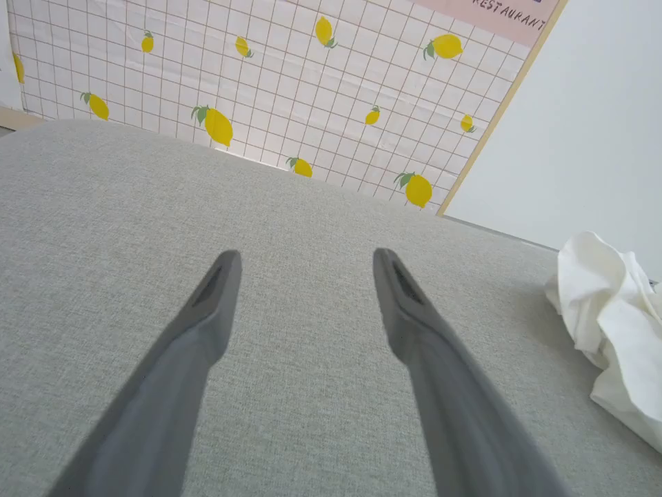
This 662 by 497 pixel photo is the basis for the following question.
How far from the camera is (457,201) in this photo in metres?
1.166

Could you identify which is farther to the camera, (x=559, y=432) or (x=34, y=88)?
(x=34, y=88)

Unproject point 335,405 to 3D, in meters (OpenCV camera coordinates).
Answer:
(0.002, 0.090, 0.197)

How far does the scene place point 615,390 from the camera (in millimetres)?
262

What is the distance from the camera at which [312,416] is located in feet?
0.616

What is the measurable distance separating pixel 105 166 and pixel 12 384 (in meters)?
0.229

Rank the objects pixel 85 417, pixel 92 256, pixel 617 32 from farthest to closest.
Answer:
pixel 617 32, pixel 92 256, pixel 85 417

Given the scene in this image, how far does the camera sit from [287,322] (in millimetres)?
229

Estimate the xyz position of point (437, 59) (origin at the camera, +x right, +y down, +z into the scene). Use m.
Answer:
(0.245, -0.440, 0.785)

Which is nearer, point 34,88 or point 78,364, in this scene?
point 78,364

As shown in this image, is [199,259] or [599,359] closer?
[199,259]

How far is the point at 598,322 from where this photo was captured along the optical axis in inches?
10.81

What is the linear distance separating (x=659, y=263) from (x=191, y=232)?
169.0cm

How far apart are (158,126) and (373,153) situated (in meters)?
0.591

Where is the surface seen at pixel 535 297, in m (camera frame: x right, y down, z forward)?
(0.206, 0.049, 0.363)

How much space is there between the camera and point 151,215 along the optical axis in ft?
0.879

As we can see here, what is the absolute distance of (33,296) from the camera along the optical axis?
0.181 m

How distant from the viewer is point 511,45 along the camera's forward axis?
0.772 metres

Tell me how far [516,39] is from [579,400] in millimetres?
799

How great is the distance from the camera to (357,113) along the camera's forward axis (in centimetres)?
85.4

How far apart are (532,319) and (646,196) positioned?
1210mm

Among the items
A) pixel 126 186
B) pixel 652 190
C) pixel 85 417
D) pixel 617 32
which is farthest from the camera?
pixel 652 190

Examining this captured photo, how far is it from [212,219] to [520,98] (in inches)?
40.38
